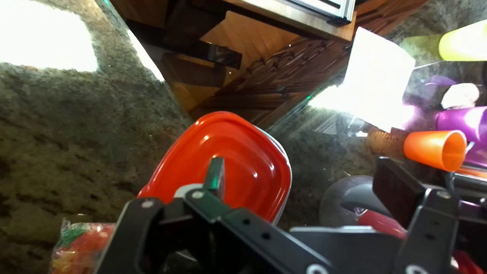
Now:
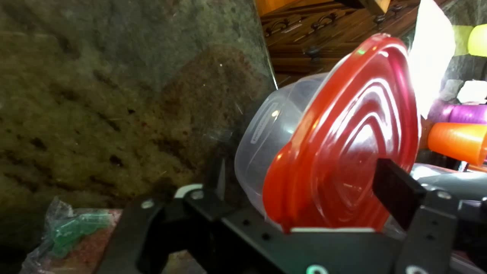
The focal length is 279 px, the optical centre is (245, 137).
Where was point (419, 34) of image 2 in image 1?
[355, 64]
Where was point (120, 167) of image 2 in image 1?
[97, 200]
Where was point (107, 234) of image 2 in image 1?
[88, 235]
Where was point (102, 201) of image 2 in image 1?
[89, 219]
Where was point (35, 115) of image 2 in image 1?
[51, 180]
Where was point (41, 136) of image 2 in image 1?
[55, 189]
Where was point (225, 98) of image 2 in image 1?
[158, 153]
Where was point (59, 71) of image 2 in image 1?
[59, 158]
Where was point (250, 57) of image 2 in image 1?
[172, 126]
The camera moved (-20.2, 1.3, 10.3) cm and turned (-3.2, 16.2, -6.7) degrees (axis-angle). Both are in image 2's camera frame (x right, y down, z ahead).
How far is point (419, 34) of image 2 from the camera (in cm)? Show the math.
Same point in image 1: (355, 64)
Lens distortion: small
Without the rotation = (355, 64) rotated by (3.2, -16.2, 6.7) degrees = (280, 61)
Disparity in x = 280 - 419 = -139 px
Pixels from centre = 280 - 245 = 35 px
Depth = (focal length * move right - pixels from centre * move ahead) / disparity = (279 * (-20.2) - 35 * 10.3) / (-139) = (-5635.8 - 360.5) / (-139) = -5996.3 / (-139) = 43.1 cm
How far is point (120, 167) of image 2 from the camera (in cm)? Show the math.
Same point in image 1: (97, 200)
Lens distortion: small
Without the rotation = (97, 200) rotated by (3.2, -16.2, 6.7) degrees = (-31, 170)
Disparity in x = -31 - 120 = -151 px
Pixels from centre = -31 - 245 = -276 px
Depth = (focal length * move right - pixels from centre * move ahead) / disparity = (279 * (-20.2) - (-276) * 10.3) / (-151) = (-5635.8 - (-2842.8)) / (-151) = -2793 / (-151) = 18.5 cm
